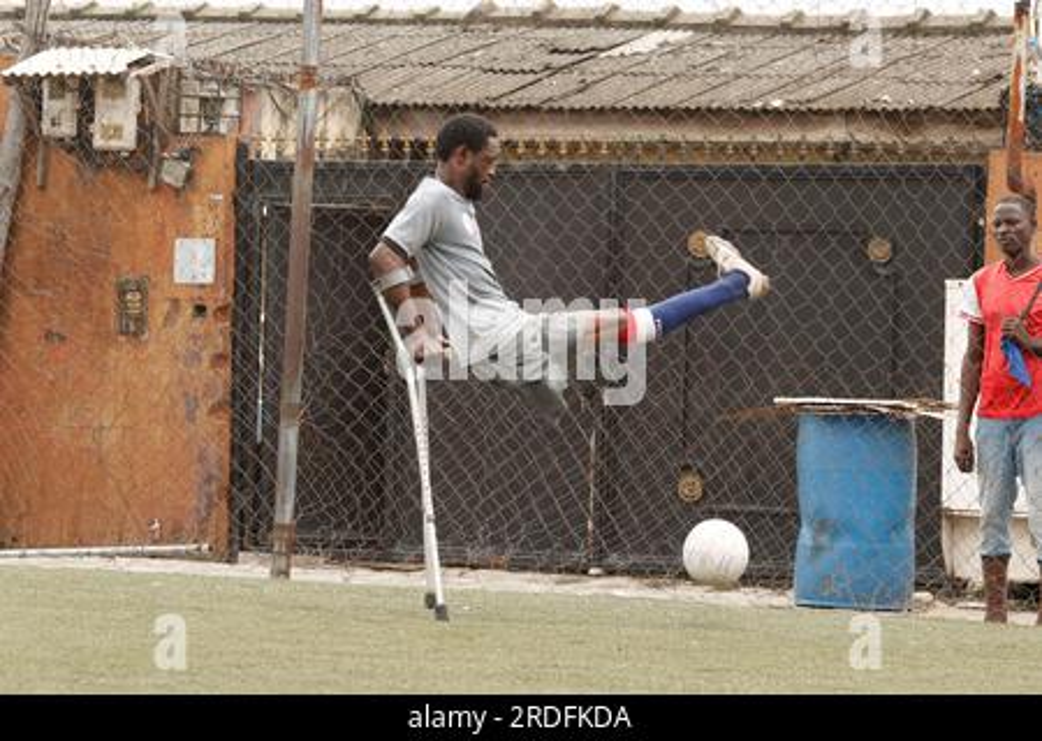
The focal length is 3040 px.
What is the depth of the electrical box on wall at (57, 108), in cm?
1746.9
